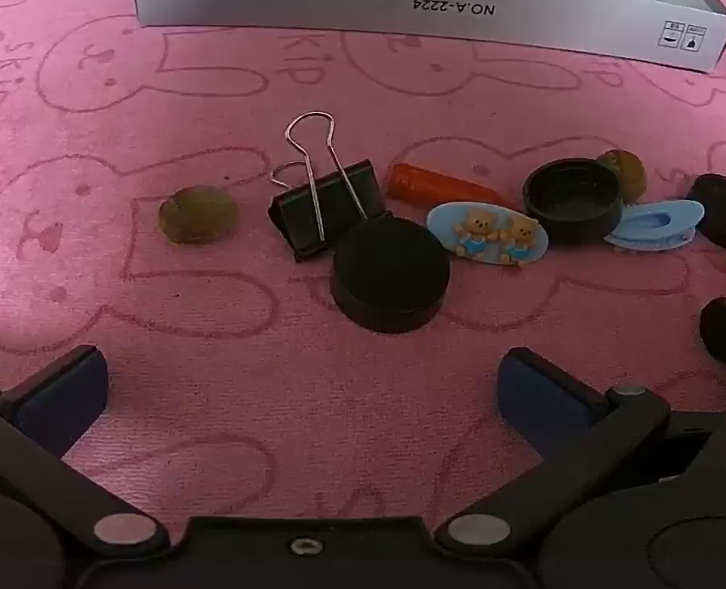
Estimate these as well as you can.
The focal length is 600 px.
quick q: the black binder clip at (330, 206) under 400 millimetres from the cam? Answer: Yes
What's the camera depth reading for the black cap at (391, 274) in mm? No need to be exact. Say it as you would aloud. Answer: One hundred sixty-nine millimetres
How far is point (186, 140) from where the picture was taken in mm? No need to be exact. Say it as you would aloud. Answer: Two hundred eight millimetres
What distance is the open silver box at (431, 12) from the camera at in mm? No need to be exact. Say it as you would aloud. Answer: Two hundred forty-nine millimetres
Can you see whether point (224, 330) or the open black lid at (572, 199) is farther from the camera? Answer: The open black lid at (572, 199)
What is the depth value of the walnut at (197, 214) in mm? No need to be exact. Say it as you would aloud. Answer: One hundred seventy-two millimetres
